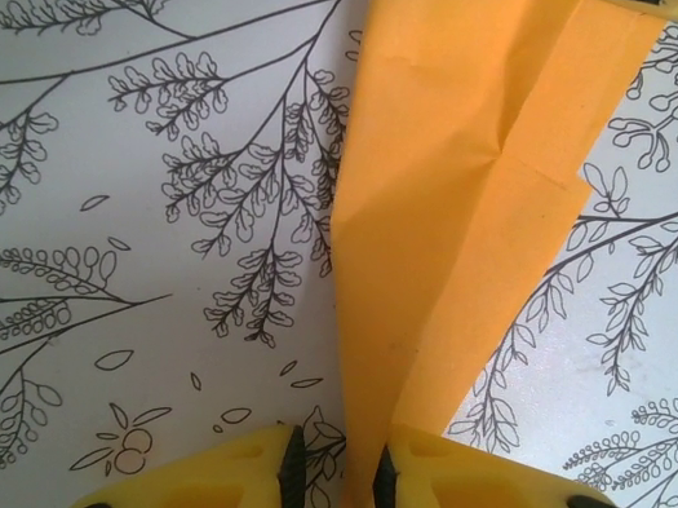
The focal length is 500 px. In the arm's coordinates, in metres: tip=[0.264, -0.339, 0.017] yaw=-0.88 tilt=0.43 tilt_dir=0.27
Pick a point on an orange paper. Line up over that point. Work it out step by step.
Orange paper: at (496, 71)
Where the gripper would land: (339, 447)
Error right in the image: about 0.029 m
Error up in the image: about 0.068 m
Image right, in the arm's axes = (cos(yaw), sin(yaw)) = (cos(-0.88), sin(-0.88)) = (0.637, -0.771)
Image up, in the arm's axes = (-sin(yaw), cos(yaw)) = (0.771, 0.637)
Move = error right * image right + error up * image up = 0.029 * (0.637, -0.771) + 0.068 * (0.771, 0.637) = (0.071, 0.021) m
New position = tip + move = (0.264, -0.339) + (0.071, 0.021) = (0.335, -0.318) m
Distance to move = sqrt(0.071^2 + 0.021^2) = 0.074 m
Already lined up (within 0.02 m)? 0.074 >= 0.02, so no
